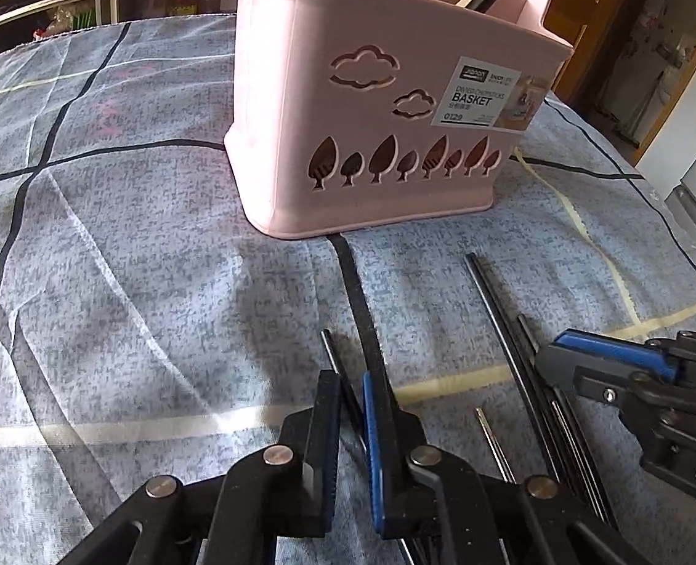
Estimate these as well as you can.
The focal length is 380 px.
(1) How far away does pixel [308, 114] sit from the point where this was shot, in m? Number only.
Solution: 0.125
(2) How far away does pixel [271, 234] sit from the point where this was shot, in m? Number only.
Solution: 0.165
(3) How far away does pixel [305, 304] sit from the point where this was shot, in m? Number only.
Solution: 0.143
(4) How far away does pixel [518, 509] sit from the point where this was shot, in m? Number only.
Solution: 0.064
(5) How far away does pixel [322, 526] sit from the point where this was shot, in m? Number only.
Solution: 0.067
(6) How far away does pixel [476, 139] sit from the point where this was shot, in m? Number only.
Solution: 0.167
